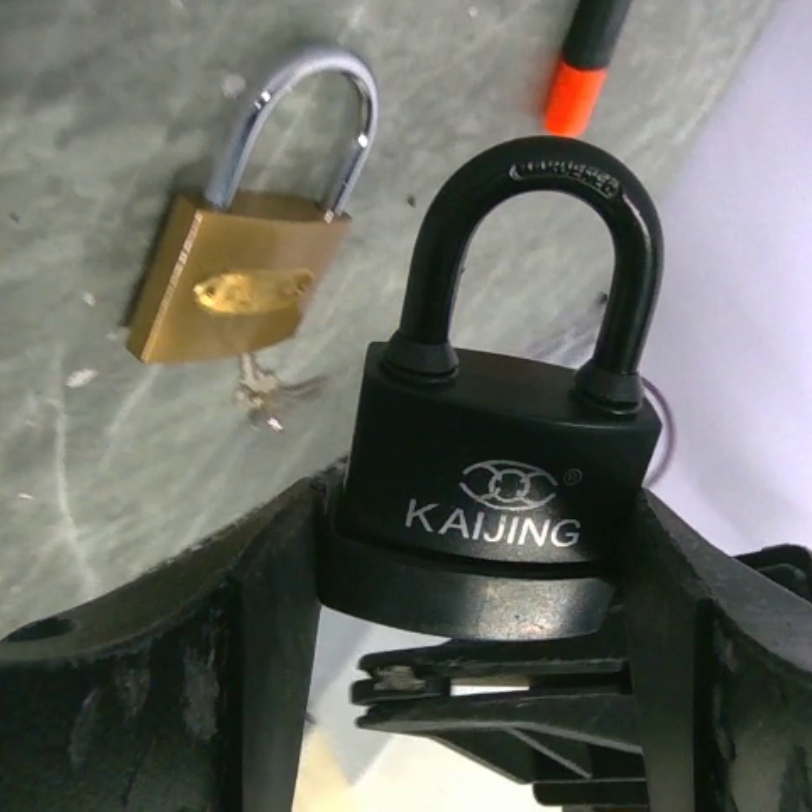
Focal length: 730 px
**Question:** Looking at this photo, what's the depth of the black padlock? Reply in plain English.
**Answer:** The black padlock sits 122 mm from the camera.

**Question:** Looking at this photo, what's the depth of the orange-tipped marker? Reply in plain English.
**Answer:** The orange-tipped marker sits 329 mm from the camera.

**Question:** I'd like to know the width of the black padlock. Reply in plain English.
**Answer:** The black padlock is approximately 52 mm in width.

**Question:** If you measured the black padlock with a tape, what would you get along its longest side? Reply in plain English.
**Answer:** Taking its longest dimension, the black padlock measures about 85 mm.

